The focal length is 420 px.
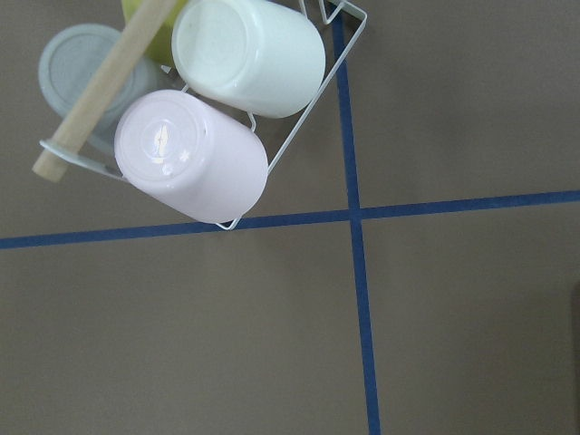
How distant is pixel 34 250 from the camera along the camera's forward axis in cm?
38.8

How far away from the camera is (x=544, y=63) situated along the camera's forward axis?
366 millimetres

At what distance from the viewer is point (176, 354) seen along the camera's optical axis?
374 millimetres

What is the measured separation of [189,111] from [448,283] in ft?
0.857

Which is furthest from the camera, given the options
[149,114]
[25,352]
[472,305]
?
[25,352]

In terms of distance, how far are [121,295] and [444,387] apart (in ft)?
0.962

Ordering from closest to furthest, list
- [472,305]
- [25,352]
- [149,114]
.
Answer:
[149,114]
[472,305]
[25,352]

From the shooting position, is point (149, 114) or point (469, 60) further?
point (469, 60)

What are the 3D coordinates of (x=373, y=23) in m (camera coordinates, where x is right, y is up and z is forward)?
(0.075, 0.176, 0.377)

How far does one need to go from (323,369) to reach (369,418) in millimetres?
57

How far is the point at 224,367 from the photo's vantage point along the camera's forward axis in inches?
14.61

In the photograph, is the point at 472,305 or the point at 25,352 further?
the point at 25,352

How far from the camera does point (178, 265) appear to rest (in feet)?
1.241

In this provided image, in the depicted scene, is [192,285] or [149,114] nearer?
[149,114]

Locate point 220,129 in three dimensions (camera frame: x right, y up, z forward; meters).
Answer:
(-0.038, 0.049, 0.228)

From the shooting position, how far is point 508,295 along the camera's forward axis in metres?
0.358

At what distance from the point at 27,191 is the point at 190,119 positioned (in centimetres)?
26.1

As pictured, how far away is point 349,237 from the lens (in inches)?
14.56

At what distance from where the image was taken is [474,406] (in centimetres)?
35.6

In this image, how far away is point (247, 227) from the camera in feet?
1.234

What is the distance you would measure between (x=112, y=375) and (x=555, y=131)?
444 mm

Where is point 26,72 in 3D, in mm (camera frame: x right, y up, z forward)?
(-249, 140, 396)

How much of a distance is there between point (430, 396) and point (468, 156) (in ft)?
0.685
